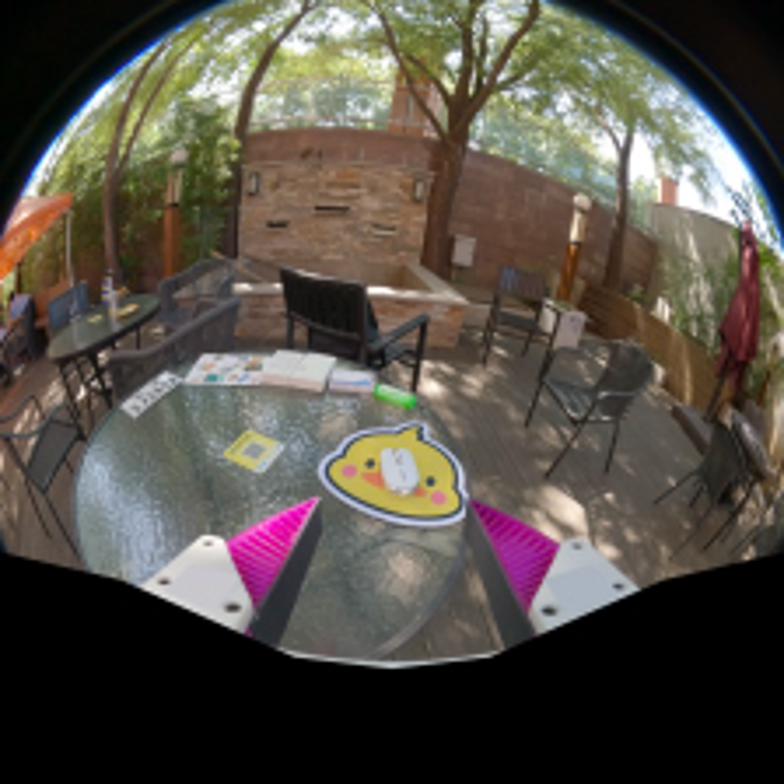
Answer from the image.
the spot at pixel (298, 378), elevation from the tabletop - 1.8 centimeters
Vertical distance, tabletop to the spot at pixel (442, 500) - 0.0 centimeters
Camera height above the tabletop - 38.6 centimeters
